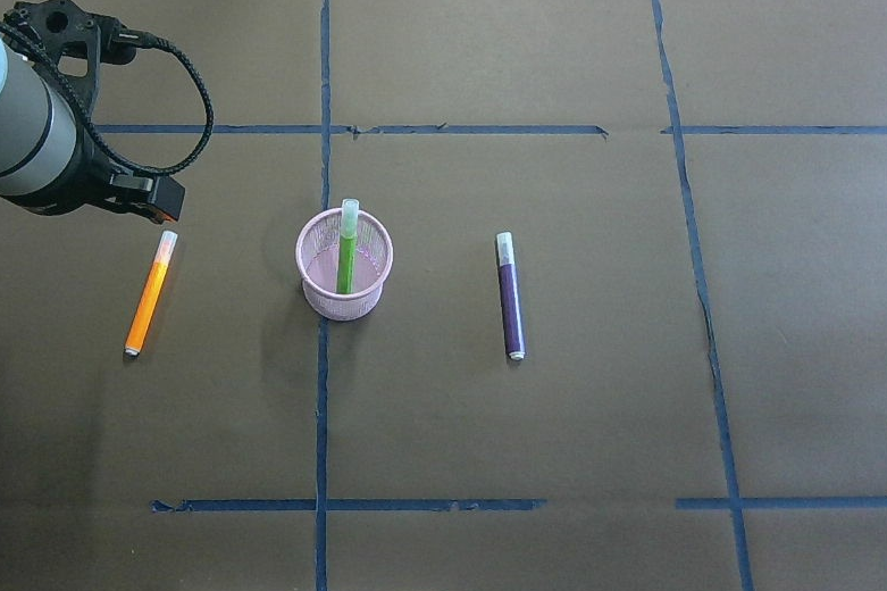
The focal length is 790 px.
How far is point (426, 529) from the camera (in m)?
0.749
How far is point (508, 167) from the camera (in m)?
0.886
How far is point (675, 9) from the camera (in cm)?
95.9
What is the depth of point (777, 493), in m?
0.763
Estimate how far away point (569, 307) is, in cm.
82.7
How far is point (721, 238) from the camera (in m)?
0.857
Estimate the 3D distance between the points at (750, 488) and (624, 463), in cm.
12.1
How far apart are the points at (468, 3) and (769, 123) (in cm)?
37.0
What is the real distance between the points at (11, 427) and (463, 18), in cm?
67.0
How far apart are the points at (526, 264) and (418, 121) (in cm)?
20.1
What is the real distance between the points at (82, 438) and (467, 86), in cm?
56.1
